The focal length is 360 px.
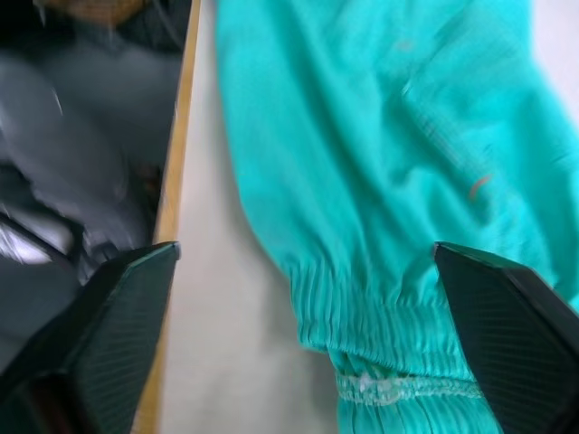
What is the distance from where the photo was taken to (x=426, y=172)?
0.587 feet

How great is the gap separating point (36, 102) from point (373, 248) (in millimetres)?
384

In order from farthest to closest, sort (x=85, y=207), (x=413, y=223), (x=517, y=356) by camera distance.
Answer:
1. (x=85, y=207)
2. (x=413, y=223)
3. (x=517, y=356)

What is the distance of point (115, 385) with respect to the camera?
65 millimetres

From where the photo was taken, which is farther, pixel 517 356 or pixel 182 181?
pixel 182 181

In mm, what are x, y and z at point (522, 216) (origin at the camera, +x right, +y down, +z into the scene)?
(115, 1, 173)

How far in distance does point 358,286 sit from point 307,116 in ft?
0.31

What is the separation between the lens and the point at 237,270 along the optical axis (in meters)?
0.17

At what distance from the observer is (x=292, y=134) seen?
7.25 inches

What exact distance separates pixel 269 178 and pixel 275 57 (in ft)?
0.27

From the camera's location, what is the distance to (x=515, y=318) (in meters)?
0.07

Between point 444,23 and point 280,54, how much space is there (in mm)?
117

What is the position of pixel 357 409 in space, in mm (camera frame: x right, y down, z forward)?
(24, 69, 125)

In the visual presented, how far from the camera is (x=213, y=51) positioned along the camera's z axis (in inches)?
8.91

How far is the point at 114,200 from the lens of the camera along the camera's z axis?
477 mm

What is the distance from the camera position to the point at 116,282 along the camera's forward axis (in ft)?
0.23

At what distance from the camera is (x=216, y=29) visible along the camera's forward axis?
0.22m

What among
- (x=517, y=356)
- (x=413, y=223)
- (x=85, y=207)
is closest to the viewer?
(x=517, y=356)

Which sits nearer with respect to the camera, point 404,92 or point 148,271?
point 148,271

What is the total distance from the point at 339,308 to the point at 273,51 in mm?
150

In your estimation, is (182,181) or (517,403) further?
(182,181)

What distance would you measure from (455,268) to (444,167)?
10.5 cm

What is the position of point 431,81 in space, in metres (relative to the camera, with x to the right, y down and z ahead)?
(0.084, -0.079, 0.209)
